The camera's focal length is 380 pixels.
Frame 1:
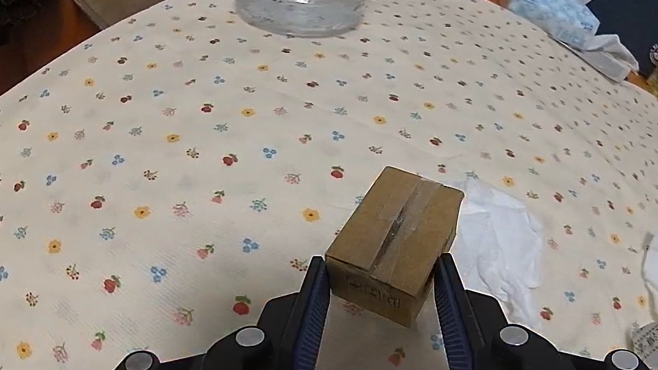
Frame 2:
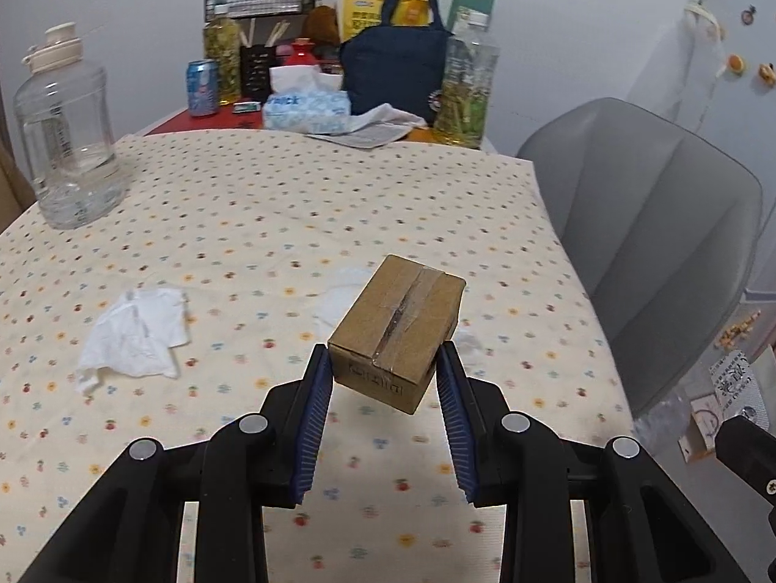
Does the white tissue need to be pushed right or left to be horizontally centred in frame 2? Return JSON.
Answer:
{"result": "right"}
